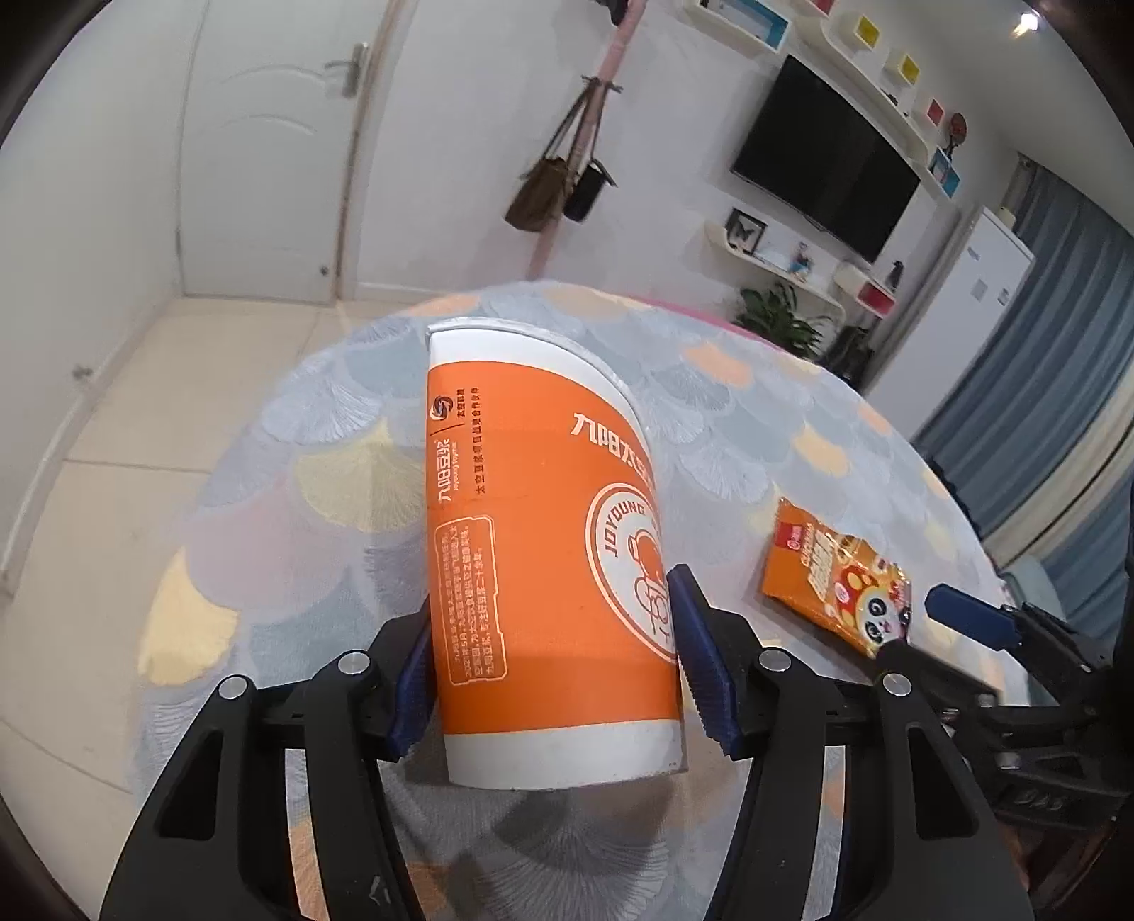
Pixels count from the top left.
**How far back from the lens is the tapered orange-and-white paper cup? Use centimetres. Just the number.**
8.7

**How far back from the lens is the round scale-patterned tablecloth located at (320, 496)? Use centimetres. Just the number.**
14.4

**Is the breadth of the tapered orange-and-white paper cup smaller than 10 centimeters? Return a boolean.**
true

